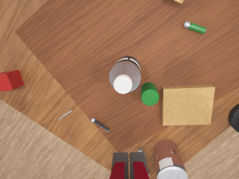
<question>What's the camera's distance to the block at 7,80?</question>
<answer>The estimated depth of the block at 7,80 from the camera is 0.402 m.</answer>
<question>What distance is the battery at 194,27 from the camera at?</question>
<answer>The distance from the camera to the battery at 194,27 is 0.338 m.</answer>
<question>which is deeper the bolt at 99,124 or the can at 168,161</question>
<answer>Comparing the bolt at 99,124 with the can at 168,161, the object at greater depth is the bolt.</answer>
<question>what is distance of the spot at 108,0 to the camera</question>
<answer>The camera is separated from the spot at 108,0 by 0.355 m.</answer>
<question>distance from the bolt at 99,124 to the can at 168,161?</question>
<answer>Measured point to point, the bolt at 99,124 and the can at 168,161 are 0.205 m apart.</answer>
